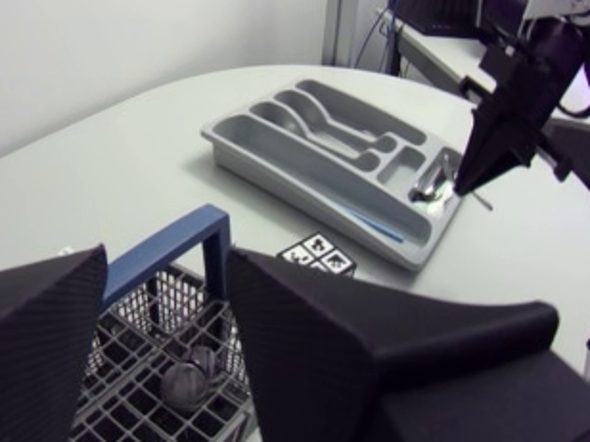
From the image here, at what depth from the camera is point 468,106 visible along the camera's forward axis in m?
0.906

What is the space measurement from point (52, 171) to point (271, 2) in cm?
76.7

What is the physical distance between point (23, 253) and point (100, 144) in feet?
0.842

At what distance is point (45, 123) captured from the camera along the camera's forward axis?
0.646 m

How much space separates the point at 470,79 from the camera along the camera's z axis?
43.4 centimetres

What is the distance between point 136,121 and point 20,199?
26.7 centimetres

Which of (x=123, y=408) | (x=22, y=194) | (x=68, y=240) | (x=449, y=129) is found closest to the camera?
(x=123, y=408)

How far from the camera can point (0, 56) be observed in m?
0.513

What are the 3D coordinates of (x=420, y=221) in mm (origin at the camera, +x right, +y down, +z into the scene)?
(166, 5, 557)

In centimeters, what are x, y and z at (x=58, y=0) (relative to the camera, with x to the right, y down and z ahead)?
(-36.7, -35.3, 55.4)

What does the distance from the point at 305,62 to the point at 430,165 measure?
85.4 centimetres

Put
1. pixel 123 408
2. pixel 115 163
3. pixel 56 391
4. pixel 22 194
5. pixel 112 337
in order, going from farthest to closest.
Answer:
1. pixel 115 163
2. pixel 22 194
3. pixel 112 337
4. pixel 123 408
5. pixel 56 391

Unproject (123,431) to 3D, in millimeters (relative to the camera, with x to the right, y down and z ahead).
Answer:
(-92, 132, 228)

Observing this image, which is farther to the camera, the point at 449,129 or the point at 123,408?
the point at 449,129

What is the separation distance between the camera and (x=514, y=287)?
524 mm

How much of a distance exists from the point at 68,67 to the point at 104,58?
8.1cm

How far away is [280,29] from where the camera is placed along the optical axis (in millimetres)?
1148

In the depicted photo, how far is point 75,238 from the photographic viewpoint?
1.602 feet

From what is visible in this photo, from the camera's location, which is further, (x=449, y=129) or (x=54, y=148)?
(x=449, y=129)

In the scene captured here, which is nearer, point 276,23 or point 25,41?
point 25,41

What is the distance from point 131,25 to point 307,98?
1.179 feet

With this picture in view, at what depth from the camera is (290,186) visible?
550 mm

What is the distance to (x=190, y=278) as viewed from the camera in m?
0.327
